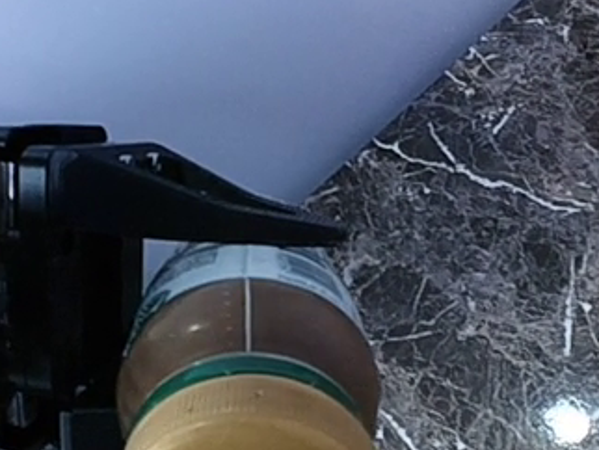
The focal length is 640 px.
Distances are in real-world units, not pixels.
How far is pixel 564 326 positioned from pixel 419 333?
0.126 metres

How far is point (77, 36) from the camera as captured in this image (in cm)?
59.1

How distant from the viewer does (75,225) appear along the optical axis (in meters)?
0.156

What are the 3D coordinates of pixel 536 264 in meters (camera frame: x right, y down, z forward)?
(0.195, 0.034, 0.499)

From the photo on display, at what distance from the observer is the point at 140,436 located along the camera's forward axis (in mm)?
86

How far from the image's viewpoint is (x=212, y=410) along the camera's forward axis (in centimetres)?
8.1

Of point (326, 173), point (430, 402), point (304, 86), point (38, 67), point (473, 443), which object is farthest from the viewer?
point (326, 173)

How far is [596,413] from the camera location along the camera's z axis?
39.6 cm

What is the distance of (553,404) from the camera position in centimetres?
42.0

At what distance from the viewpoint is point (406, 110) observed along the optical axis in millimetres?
724

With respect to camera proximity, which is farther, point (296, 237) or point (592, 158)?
point (592, 158)

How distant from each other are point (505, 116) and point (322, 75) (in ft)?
0.707

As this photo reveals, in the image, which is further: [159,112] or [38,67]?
[159,112]

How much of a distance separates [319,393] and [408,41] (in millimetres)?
705

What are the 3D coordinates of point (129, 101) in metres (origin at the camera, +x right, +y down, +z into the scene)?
(-0.178, -0.130, 0.645)

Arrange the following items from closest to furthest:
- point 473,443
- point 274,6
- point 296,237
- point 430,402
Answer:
1. point 296,237
2. point 473,443
3. point 430,402
4. point 274,6

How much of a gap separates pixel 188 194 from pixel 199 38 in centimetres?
52.3

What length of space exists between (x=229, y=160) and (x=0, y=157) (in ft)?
1.864

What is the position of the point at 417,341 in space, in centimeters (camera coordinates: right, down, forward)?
(9.9, 9.7, 52.4)

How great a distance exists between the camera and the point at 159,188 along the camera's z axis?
0.157 metres

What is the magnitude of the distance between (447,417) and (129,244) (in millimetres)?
353

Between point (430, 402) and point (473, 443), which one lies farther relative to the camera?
point (430, 402)

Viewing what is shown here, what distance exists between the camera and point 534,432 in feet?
1.364
